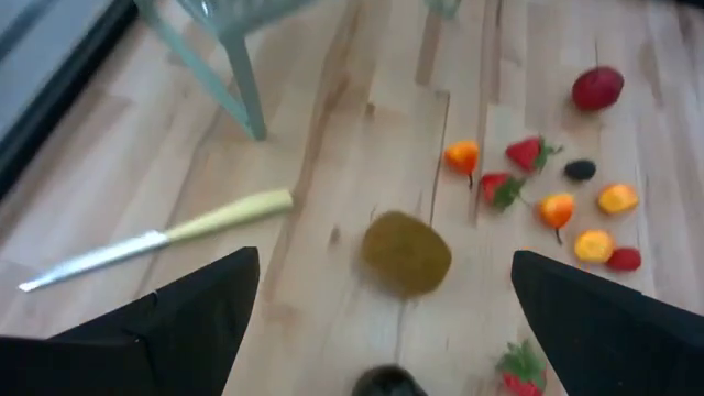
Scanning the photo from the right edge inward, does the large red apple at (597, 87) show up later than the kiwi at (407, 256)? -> No
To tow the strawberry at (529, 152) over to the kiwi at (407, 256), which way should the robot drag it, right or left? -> Left
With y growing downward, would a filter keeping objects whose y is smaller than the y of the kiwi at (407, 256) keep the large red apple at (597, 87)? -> Yes
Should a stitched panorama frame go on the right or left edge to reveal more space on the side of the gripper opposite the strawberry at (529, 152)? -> Left
